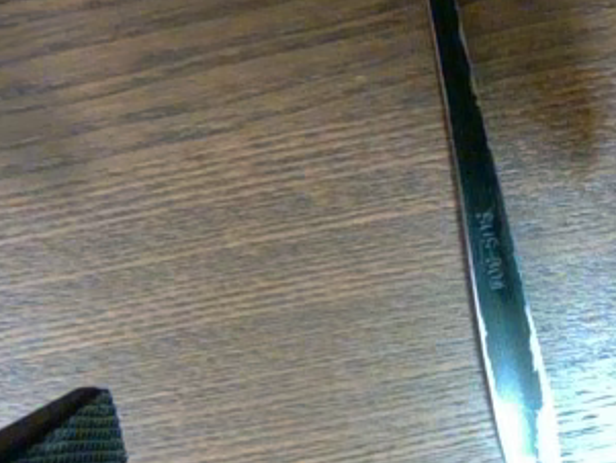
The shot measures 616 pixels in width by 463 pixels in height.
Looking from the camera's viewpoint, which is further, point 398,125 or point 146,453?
point 146,453

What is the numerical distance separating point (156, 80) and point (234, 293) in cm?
4.4

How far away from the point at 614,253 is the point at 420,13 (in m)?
0.061

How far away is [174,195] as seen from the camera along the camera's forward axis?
0.439ft

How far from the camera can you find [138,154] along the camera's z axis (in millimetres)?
132

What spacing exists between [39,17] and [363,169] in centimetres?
6.4

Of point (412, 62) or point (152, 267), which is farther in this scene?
point (152, 267)

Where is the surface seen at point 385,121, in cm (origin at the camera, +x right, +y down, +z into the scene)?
(1.5, -2.1, 12.3)

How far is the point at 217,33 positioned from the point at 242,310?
55 millimetres

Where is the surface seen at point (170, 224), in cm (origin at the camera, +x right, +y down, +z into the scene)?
(-2.6, -0.2, 13.6)

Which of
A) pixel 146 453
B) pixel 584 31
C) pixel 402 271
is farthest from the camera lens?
pixel 146 453

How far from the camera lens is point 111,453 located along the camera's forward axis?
0.337ft

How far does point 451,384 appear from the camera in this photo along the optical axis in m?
0.140

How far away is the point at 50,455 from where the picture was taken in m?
0.088

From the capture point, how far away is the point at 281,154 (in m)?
0.128

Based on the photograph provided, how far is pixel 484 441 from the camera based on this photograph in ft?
0.473

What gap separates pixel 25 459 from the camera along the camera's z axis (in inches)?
3.28

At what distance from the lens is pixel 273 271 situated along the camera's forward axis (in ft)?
0.449

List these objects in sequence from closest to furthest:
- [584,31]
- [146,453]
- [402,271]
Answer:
[584,31] < [402,271] < [146,453]

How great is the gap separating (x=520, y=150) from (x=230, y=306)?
6.6cm

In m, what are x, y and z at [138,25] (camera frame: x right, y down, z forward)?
(-0.030, -0.037, 0.124)

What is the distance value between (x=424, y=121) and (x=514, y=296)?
3.8 centimetres
